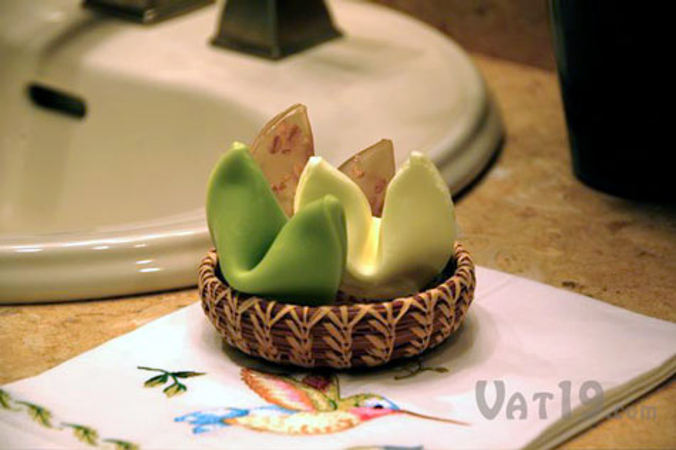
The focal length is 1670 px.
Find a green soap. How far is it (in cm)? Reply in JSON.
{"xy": [273, 235], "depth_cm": 74.5}
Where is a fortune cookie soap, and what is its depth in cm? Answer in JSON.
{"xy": [392, 234], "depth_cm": 74.0}
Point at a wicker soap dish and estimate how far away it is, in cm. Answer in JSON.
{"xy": [339, 321], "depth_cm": 71.3}
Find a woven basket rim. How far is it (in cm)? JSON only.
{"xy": [355, 302], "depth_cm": 74.7}
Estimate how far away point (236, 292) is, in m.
0.738
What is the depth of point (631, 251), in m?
0.900
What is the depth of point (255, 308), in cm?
72.5
